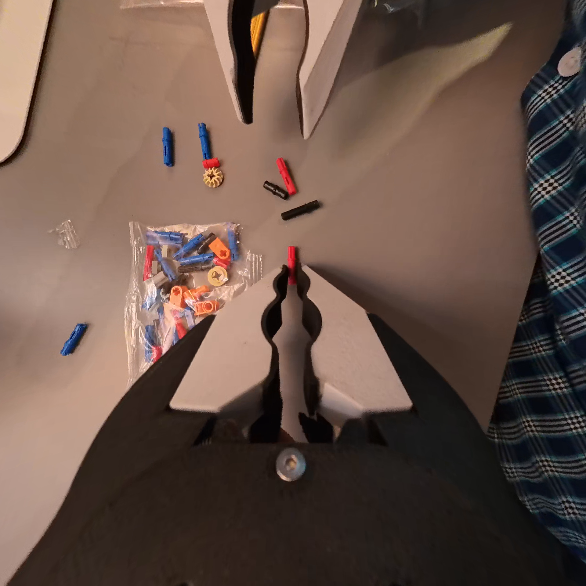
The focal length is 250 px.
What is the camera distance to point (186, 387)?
0.07m

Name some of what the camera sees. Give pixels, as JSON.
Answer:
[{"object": "red pin", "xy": [291, 262]}]

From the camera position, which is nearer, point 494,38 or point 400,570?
point 400,570

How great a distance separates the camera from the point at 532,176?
0.422 feet

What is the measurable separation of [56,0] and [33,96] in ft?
0.23

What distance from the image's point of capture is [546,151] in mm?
123

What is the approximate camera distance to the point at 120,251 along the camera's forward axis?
0.558ft

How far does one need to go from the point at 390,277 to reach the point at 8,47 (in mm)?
319

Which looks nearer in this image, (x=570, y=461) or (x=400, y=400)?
(x=400, y=400)

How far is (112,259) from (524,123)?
270mm

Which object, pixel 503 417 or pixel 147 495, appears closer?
pixel 147 495

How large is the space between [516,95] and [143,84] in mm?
236

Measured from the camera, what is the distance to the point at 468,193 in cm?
14.4

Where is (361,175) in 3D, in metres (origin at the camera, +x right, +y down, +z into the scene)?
(0.042, -0.072, 0.152)

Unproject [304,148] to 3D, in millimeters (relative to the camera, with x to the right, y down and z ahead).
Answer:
(7, -92, 156)

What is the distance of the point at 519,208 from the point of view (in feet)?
0.46

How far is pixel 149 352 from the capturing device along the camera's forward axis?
16.4 centimetres

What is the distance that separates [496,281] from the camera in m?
0.14
